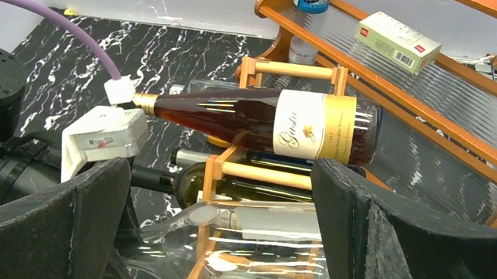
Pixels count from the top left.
**Say how far the tool tip is from the rack at column 446, row 101. Give it in centimeters.**
About 43.0cm.

**Does the bottle at column 289, row 123 lie closer than 32cm to the tips of the claw? Write 1 for yes and 0 for no.**
1

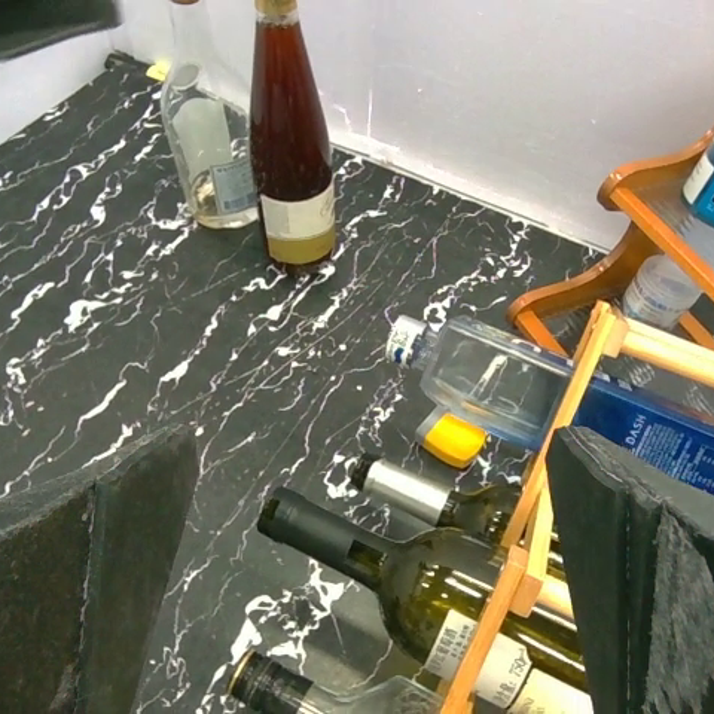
**Say how far the tool tip is from the green wine bottle at column 473, row 512. Give it in centimeters.**
About 30.2cm.

**Does the rack at column 613, row 335 lie closer than 40cm to the tips of the claw? Write 1 for yes and 0 for no.**
1

